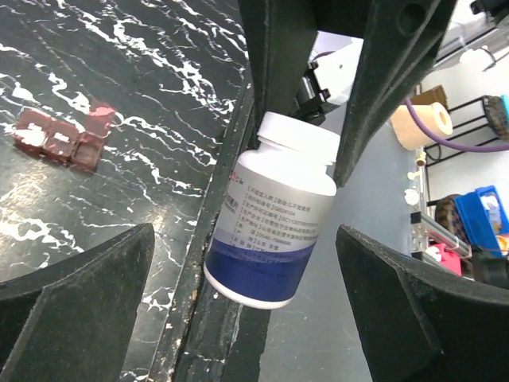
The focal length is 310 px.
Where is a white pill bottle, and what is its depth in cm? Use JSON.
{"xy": [281, 191], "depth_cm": 13.1}
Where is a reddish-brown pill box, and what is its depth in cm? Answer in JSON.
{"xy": [60, 142], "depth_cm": 34.7}
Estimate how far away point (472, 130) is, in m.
2.305
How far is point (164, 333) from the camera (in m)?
0.377
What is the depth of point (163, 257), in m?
0.401
